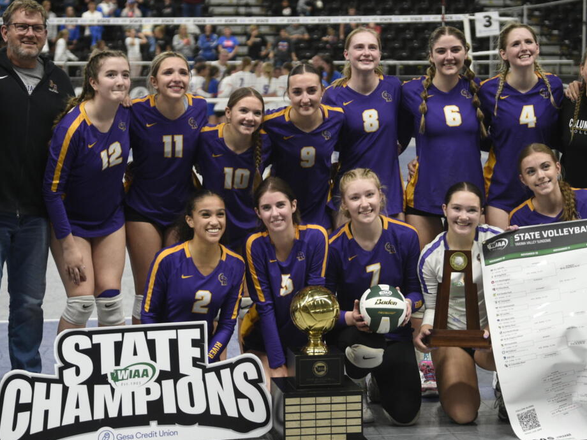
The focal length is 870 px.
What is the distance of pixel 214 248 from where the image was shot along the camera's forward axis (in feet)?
13.4

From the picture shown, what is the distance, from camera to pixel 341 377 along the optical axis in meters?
3.72

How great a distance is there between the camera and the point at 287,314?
4.19m

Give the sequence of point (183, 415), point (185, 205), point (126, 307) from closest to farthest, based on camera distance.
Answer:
point (183, 415), point (185, 205), point (126, 307)

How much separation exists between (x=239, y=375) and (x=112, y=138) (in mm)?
1285

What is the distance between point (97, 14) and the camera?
15.8 metres

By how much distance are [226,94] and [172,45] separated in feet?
5.84

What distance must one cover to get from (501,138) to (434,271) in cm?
92

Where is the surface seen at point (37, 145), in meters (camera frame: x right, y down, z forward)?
(-1.18, -0.34, 4.00)

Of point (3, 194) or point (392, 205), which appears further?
point (392, 205)

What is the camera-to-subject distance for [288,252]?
414 cm

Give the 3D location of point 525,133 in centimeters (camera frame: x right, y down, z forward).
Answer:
(120, -45, 453)

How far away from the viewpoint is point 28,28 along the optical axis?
155 inches

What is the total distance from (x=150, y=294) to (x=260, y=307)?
51cm

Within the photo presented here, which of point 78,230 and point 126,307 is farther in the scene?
point 126,307

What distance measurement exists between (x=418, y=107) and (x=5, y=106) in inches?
82.3

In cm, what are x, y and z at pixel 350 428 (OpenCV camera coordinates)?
(24, 88, 366)

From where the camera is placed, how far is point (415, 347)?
14.1ft

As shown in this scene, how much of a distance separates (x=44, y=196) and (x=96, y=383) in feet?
3.04

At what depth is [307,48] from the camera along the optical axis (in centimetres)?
1404

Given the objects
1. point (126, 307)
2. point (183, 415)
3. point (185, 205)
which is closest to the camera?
point (183, 415)

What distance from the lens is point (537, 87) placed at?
4.59 m

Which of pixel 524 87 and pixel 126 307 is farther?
pixel 126 307
